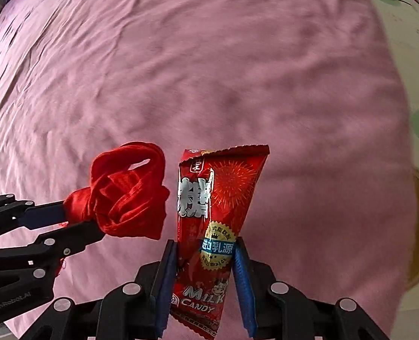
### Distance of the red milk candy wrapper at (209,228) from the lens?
11.1 centimetres

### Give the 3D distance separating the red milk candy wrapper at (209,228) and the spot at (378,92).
22.9 centimetres

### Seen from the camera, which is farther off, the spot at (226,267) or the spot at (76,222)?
the spot at (76,222)

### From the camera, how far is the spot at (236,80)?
22.5 centimetres

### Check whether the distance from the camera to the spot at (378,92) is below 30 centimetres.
yes

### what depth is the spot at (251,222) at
19.6 centimetres

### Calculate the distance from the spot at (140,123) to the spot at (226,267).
18.9 centimetres

